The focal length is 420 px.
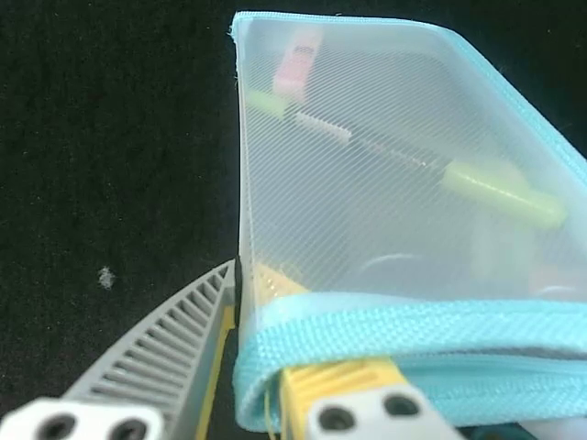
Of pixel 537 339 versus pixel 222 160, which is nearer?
pixel 537 339

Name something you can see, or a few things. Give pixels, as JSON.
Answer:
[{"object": "translucent light-blue mesh pouch", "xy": [385, 257]}]

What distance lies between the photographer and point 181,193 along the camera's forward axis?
25.0 cm

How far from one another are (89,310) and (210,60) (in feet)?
0.549

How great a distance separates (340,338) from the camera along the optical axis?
8.4 centimetres

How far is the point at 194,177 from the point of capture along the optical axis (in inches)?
9.89

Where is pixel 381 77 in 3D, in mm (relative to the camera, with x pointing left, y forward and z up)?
(-56, 240, 79)

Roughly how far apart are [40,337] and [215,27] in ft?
0.705

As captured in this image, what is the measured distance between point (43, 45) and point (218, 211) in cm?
14.5

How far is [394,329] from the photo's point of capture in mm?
87

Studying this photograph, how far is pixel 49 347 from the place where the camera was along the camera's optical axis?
0.243 meters

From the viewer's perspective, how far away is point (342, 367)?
82 mm

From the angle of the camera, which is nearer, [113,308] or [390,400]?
[390,400]

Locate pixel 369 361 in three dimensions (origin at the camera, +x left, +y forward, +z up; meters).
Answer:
(-0.017, 0.083, -0.029)

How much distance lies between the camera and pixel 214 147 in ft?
0.837

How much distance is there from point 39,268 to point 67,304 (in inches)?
1.06

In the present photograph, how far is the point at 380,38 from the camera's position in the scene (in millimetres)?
252
